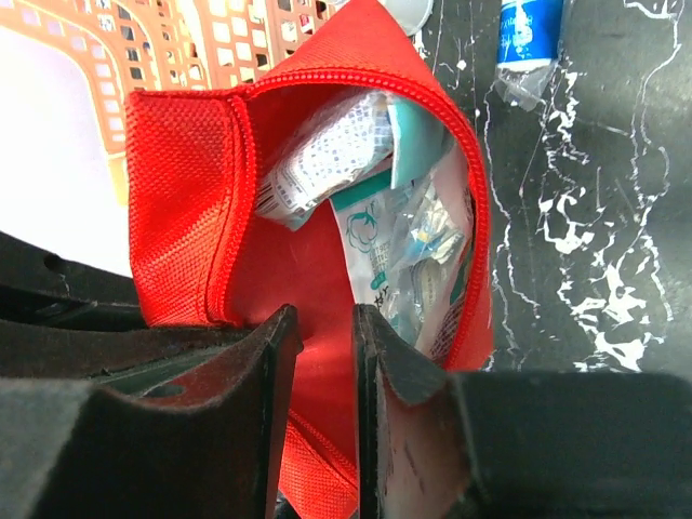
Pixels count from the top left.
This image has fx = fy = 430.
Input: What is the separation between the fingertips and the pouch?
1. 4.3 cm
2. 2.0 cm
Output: 1
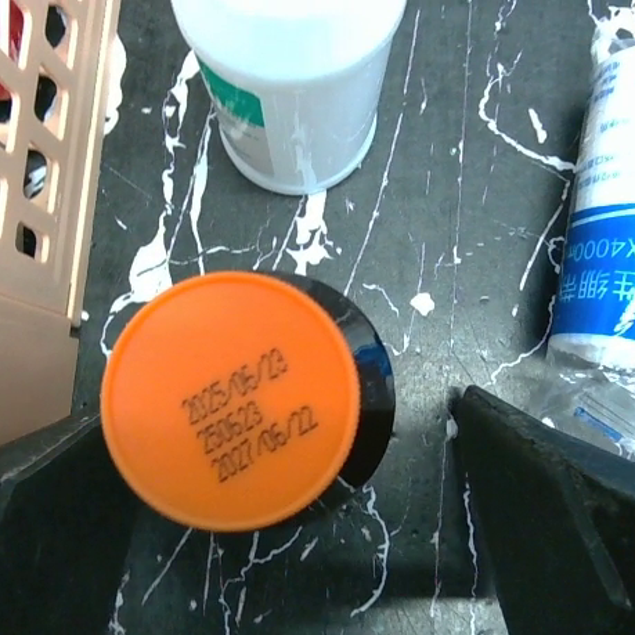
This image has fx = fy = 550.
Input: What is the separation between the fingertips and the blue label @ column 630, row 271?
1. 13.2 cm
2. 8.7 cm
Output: 2
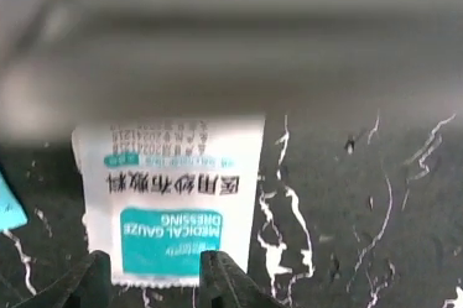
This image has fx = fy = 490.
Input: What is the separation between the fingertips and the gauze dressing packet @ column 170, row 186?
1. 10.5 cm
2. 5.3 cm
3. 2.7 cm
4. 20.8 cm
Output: 3
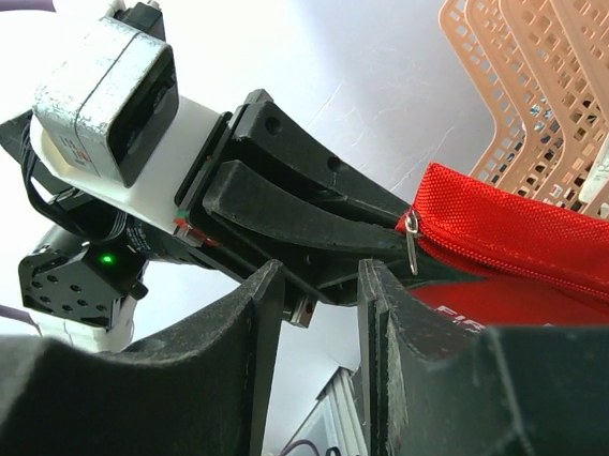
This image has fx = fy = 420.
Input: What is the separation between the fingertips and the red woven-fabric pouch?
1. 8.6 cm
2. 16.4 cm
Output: 1
